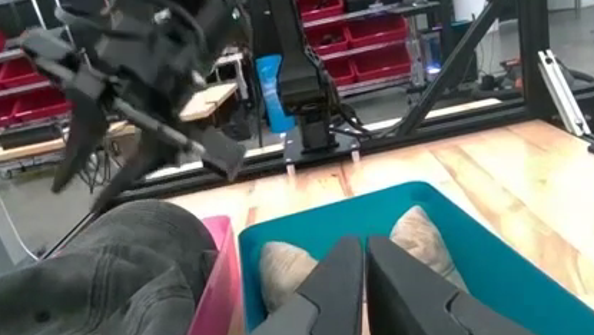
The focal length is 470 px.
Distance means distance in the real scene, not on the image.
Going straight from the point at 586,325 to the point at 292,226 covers 24.1 cm.
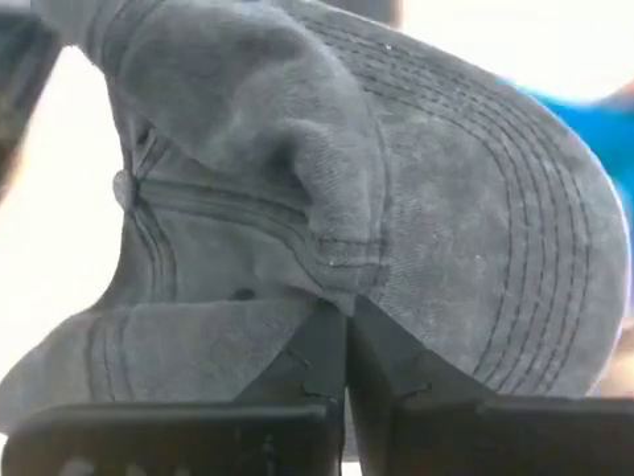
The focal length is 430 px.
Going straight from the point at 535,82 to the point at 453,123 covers 32.2 cm.
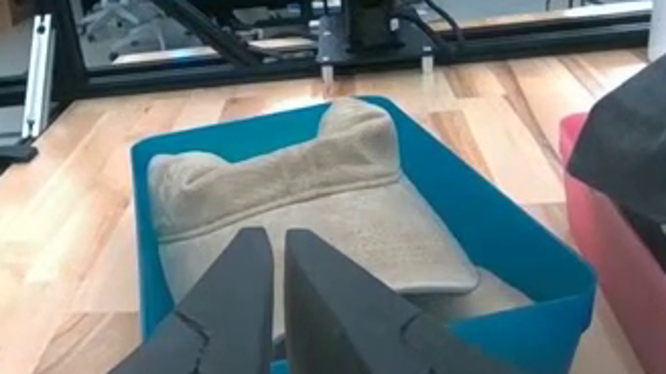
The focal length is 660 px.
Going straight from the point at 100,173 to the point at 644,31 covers 56.9 cm.
